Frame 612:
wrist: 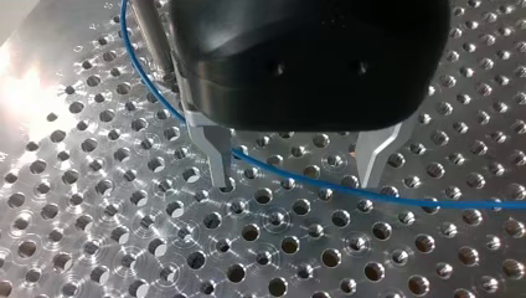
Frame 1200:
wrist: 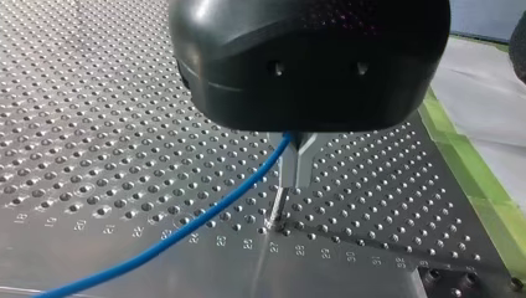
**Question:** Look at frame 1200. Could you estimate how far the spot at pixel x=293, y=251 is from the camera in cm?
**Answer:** 28.4cm

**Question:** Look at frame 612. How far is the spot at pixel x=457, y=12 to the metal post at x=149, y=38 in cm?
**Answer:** 19.3cm

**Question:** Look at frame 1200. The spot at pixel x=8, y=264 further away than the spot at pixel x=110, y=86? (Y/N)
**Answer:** N

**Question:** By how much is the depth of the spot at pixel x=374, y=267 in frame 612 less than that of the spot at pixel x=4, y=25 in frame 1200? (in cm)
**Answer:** 30.3cm

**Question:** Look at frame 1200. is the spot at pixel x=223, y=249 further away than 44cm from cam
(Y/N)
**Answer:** N

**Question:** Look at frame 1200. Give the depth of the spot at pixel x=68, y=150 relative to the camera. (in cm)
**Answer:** 32.5cm

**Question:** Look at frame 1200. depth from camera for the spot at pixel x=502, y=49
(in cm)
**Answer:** 82.5cm

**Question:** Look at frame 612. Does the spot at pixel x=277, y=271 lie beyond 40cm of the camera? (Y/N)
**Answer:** N

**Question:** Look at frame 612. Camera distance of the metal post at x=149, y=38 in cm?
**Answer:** 20.1cm

